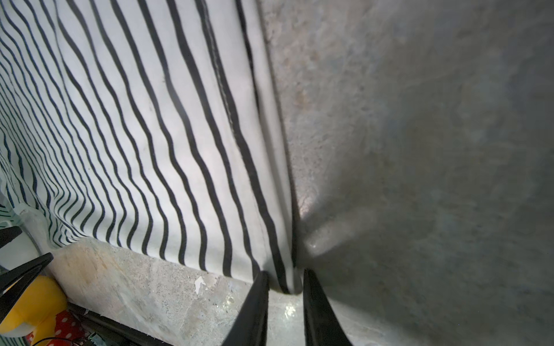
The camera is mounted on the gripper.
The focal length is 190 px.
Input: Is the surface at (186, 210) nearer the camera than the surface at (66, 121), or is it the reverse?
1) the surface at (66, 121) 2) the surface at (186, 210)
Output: 2)
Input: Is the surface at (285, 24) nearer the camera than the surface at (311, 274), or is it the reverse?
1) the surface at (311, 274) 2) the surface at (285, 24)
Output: 2)
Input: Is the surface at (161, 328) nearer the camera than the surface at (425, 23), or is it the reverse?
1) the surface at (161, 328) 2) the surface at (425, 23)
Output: 2)
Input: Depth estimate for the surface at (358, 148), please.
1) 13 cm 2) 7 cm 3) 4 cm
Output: 2)
